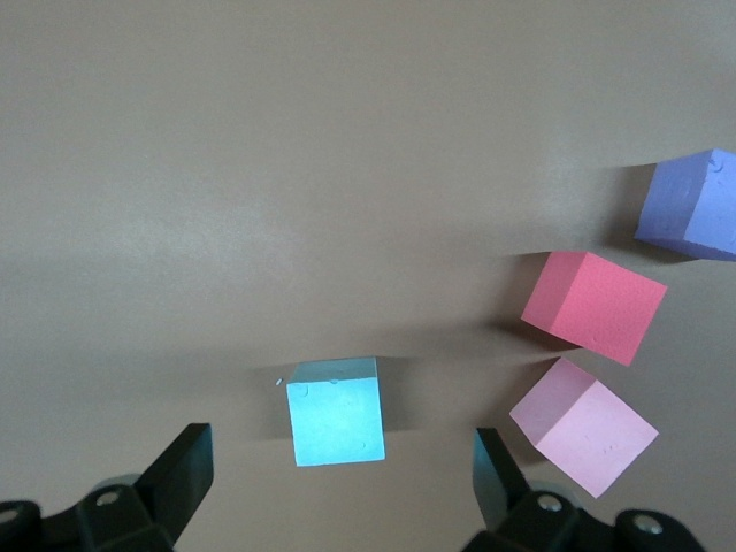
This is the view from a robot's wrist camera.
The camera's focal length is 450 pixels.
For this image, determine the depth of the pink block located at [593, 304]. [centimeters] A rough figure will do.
I'd say 29 cm.
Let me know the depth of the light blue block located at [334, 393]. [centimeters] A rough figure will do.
It's roughly 30 cm from the lens.
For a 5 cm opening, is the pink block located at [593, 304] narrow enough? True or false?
False
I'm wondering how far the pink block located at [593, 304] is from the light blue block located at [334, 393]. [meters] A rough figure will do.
Straight line: 0.18 m.
